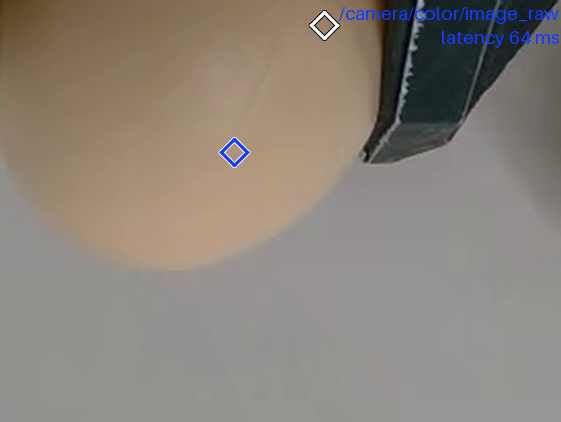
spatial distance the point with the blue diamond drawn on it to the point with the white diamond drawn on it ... 1.3 centimetres.
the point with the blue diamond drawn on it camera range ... 7.1 centimetres.
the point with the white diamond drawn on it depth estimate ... 6.7 centimetres.
